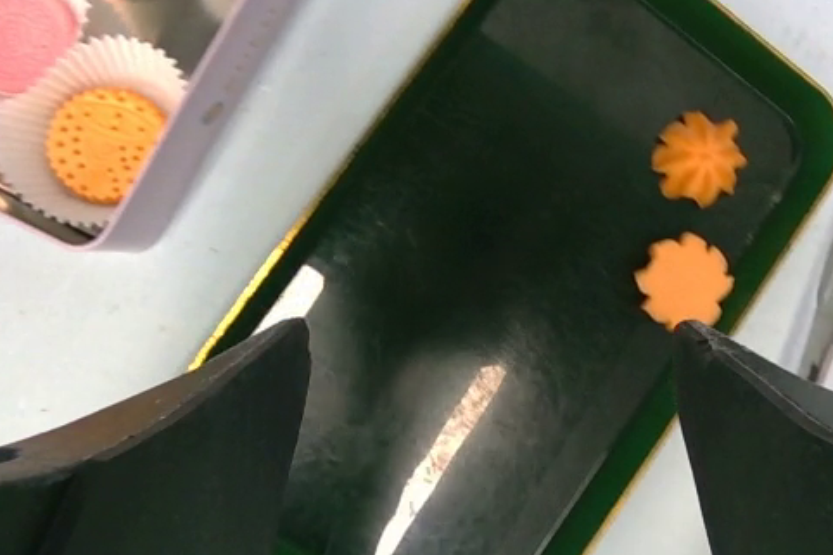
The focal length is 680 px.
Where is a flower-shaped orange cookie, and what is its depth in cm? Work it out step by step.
Location: (699, 158)
Opposite edges: (657, 147), (737, 169)
Apparent size = sqrt((737 - 657)^2 + (169 - 147)^2) = 83 px
Actual size: about 3.8 cm
Distance from the camera = focal length * actual size / apparent size = 680 * 3.8 / 83 = 31.1 cm
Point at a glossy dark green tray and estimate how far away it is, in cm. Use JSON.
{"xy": [488, 225], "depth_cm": 30.4}
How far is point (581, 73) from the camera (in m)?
0.311
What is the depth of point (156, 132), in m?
0.275
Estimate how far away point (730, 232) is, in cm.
31.9
